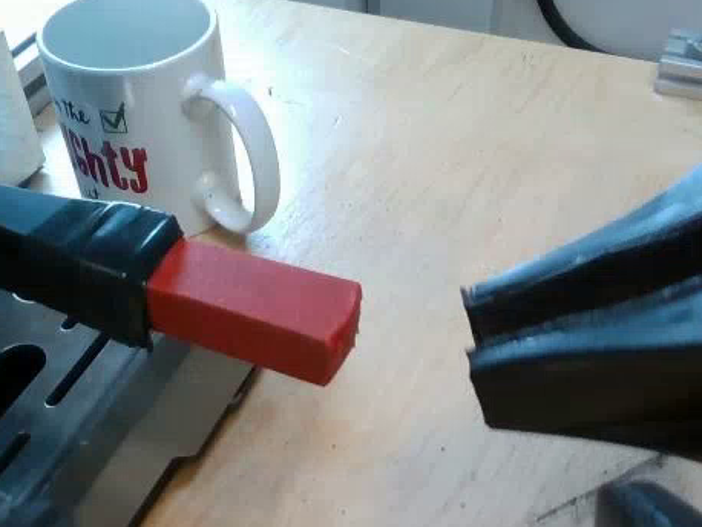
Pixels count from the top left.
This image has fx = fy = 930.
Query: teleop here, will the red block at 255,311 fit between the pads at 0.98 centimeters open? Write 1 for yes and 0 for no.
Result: 0
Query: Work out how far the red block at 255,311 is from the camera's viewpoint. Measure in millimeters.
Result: Somewhere near 203 millimeters.
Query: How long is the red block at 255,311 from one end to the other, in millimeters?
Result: Somewhere around 48 millimeters.
